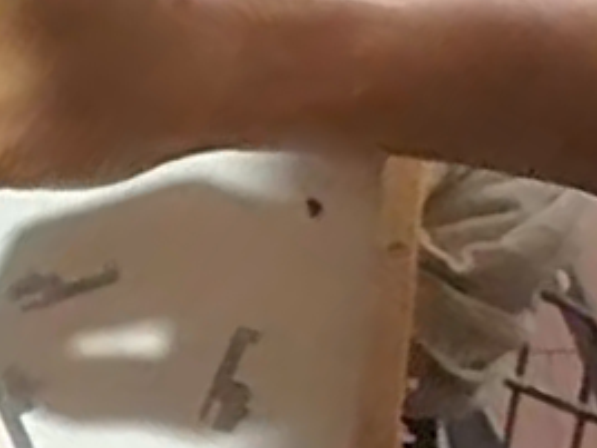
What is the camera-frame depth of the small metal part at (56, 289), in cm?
46.8
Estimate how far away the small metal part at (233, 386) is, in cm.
44.4
